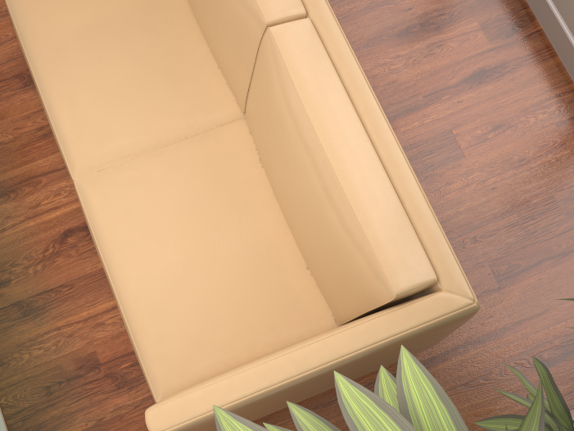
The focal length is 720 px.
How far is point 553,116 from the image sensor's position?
285cm

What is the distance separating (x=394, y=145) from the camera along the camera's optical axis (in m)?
1.91

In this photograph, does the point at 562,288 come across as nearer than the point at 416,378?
No

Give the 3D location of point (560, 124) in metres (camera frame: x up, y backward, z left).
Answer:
(0.33, -2.85, -1.02)

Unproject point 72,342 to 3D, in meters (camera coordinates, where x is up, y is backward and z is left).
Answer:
(-0.45, -2.50, 0.76)

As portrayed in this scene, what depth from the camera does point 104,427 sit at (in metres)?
2.40

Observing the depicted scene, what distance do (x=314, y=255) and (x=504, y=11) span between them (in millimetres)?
1511

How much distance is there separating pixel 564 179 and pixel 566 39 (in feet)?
1.70

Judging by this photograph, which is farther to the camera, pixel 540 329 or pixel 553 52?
pixel 553 52

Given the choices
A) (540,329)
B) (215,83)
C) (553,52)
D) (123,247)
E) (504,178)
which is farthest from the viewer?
(553,52)

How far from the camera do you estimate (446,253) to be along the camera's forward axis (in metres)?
1.82

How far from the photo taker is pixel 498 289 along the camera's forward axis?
262cm

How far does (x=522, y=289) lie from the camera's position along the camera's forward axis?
2621 mm

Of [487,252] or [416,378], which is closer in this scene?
[416,378]

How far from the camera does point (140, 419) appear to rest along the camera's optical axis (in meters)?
2.41

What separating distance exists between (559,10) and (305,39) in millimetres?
1310

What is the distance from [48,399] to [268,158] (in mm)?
1143

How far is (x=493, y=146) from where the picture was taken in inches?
110

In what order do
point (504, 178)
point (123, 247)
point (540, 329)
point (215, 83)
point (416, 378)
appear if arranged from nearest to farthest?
point (416, 378) → point (123, 247) → point (215, 83) → point (540, 329) → point (504, 178)

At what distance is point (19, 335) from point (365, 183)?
4.66 ft

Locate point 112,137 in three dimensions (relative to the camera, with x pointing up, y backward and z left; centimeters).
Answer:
(25, -231, 56)

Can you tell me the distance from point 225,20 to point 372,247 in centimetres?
85

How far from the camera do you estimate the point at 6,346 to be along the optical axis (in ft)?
8.15
